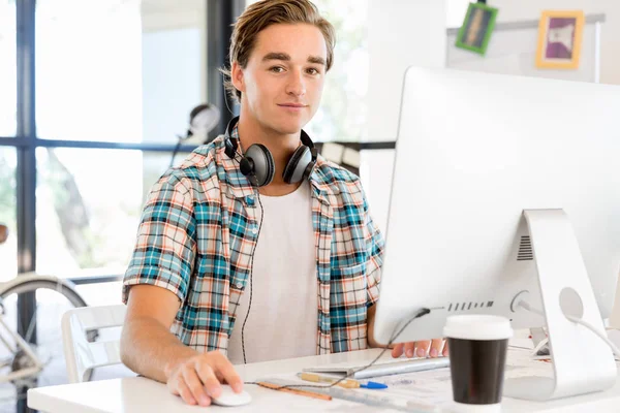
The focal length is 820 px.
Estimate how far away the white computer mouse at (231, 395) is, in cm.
104.9
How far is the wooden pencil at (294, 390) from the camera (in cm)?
114.5
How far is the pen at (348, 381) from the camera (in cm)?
117.8
